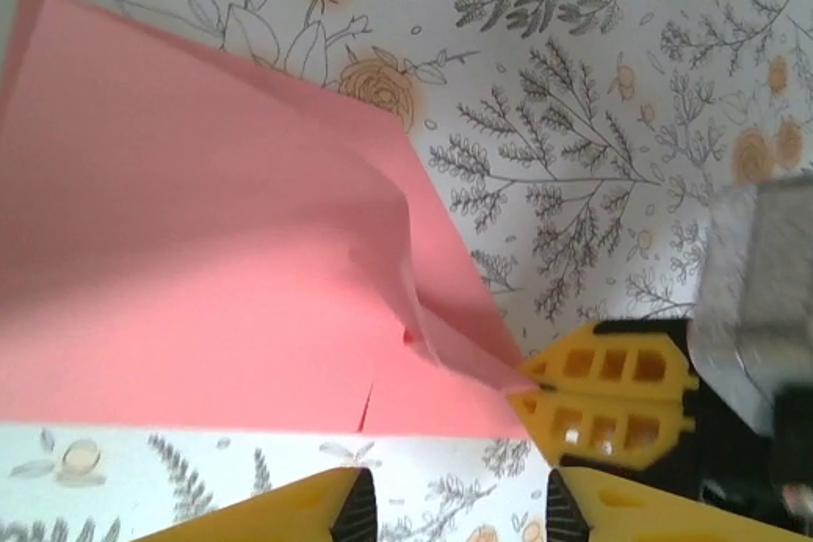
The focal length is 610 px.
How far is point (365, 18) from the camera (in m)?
0.185
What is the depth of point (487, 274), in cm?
21.7
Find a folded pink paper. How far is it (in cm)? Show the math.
Pixel: (179, 240)
Edge pixels: (236, 428), (249, 63)
Apparent span = √((249 - 236)² + (428 - 63)²) = 365 px
Real span ≈ 10.0 cm
Depth = focal length · real span / apparent span = 610 · 10.0 / 365 = 16.7 cm
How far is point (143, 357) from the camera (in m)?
0.151
